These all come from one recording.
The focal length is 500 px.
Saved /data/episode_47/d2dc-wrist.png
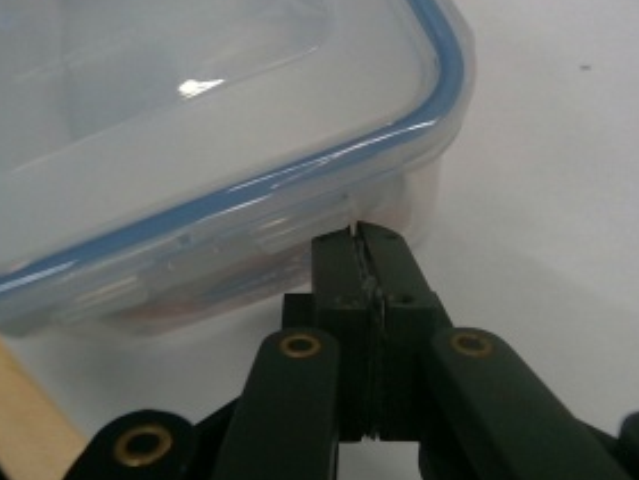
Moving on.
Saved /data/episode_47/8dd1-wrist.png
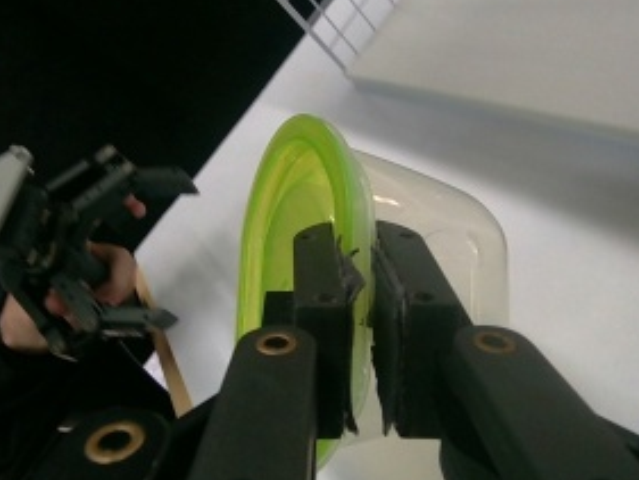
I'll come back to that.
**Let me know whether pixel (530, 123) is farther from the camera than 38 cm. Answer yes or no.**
No

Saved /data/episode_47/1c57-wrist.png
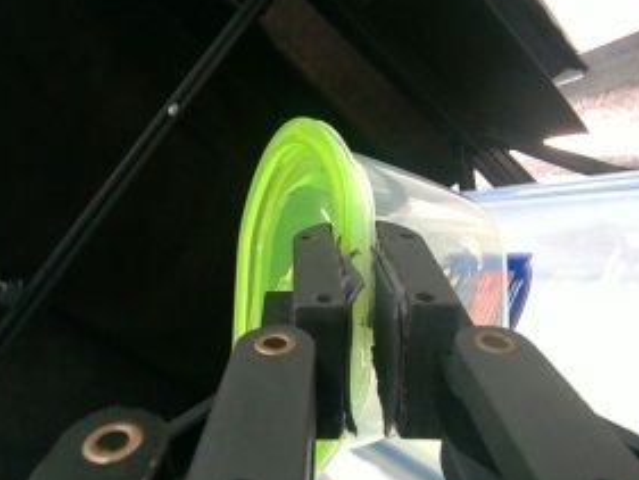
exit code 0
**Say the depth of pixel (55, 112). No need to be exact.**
Approx. 105 cm

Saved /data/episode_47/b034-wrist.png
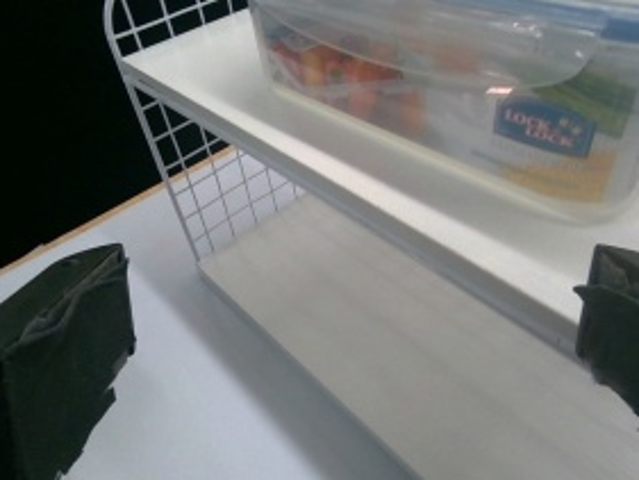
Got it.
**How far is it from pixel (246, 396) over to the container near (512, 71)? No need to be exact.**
Approx. 29 cm

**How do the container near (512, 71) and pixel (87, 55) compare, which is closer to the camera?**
The container near (512, 71)

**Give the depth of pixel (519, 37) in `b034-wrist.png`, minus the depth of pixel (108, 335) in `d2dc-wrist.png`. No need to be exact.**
-3 cm

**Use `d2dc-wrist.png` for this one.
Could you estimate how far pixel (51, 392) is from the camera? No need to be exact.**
Approx. 16 cm

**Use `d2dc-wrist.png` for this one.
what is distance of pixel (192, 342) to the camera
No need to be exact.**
Approx. 15 cm

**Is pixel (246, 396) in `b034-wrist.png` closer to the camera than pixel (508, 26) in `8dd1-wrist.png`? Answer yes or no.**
No

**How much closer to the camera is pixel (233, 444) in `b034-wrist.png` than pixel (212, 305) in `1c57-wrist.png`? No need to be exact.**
90 cm

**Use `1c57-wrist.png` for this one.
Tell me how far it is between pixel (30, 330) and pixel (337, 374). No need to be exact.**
Approx. 115 cm

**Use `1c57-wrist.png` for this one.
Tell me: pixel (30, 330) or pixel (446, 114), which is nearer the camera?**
Pixel (30, 330)

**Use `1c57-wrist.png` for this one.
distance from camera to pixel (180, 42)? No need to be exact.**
Approx. 116 cm

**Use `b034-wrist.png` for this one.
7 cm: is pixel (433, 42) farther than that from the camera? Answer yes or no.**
Yes

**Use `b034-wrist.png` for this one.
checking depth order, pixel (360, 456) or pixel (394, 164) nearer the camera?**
Pixel (394, 164)

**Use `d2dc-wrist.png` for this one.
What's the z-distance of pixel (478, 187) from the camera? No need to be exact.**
Approx. 15 cm

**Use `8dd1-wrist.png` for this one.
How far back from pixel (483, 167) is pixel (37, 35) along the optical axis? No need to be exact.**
Approx. 73 cm

